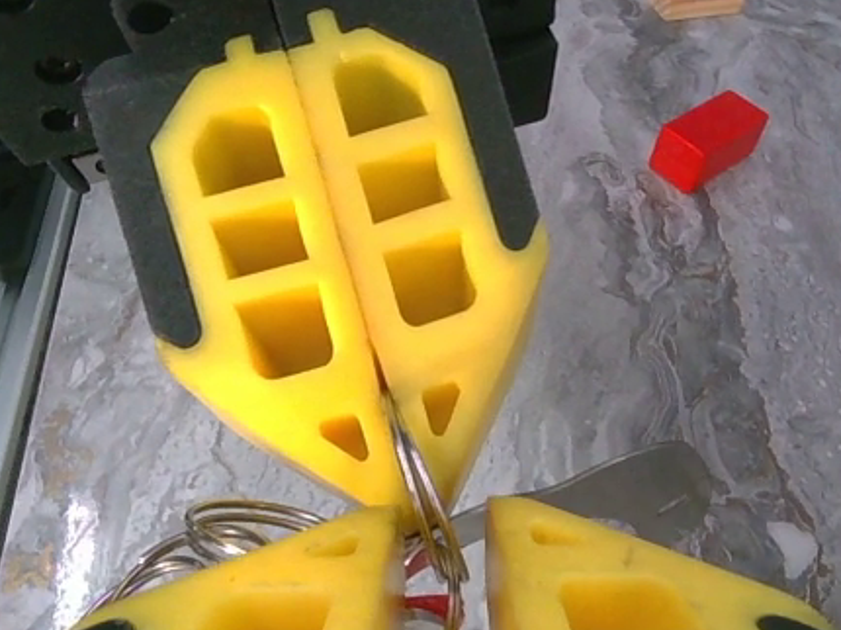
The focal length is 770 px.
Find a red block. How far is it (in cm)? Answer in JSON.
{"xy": [712, 135], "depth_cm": 40.6}
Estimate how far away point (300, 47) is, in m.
0.10
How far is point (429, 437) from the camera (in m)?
0.10
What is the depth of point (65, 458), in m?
0.29
